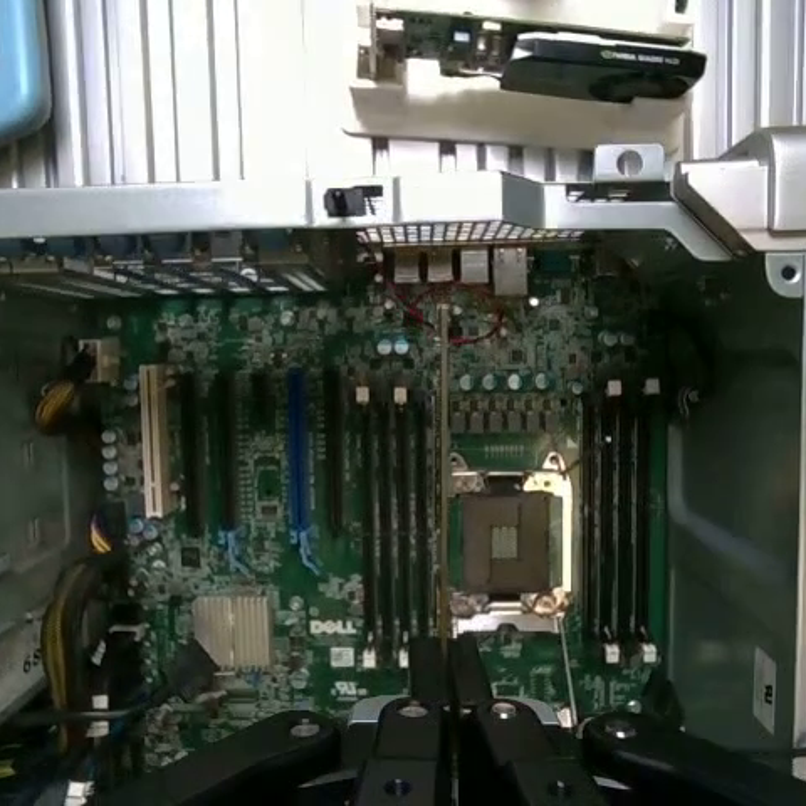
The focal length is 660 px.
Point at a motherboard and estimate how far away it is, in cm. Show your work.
Location: (274, 469)
Edges: (127, 529), (664, 472)
Span in the image = √((664 − 127)² + (529 − 472)²) = 540 px
Real span ≈ 31.0 cm
Distance from the camera = focal length × real span / span in the image = 660 × 31.0 / 540 = 37.9 cm
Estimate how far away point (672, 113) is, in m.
0.37
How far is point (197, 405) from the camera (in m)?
0.38
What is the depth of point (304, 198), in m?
0.22
